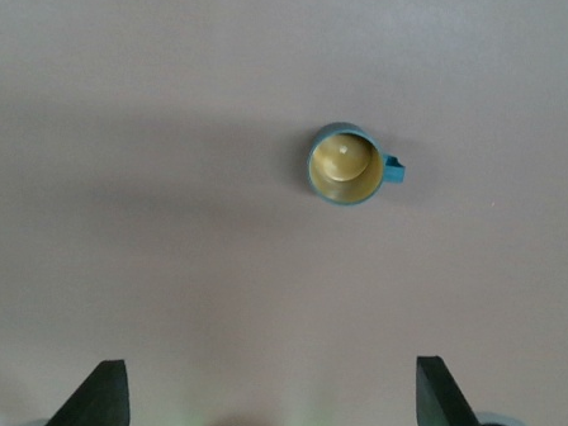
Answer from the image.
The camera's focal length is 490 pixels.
What's the camera depth reading for point (6, 412)? -> 76.6 cm.
What distance separates point (98, 46) from the camera? -> 58.5 cm.
depth of point (445, 174) -> 59.9 cm.
